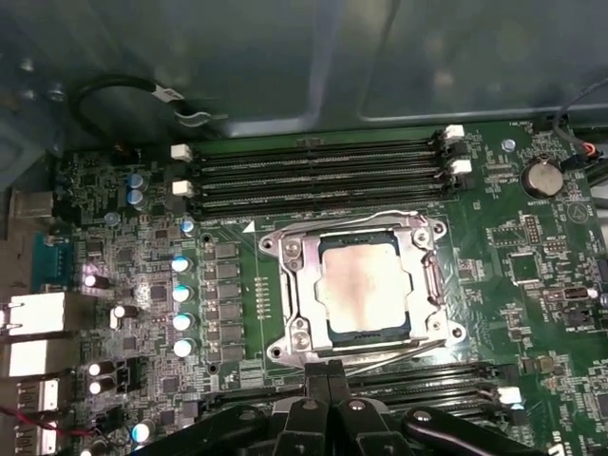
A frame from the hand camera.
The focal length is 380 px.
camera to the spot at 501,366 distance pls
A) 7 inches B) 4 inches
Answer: A
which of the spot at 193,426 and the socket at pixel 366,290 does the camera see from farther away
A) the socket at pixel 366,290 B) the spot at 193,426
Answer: A
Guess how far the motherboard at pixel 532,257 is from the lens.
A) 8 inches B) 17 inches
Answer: A
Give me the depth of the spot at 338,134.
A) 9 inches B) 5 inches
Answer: A
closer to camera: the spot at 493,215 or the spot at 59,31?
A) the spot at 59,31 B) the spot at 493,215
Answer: A
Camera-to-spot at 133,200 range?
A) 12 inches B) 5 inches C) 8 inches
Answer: C
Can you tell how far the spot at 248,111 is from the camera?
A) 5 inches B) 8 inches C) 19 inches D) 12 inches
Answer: B
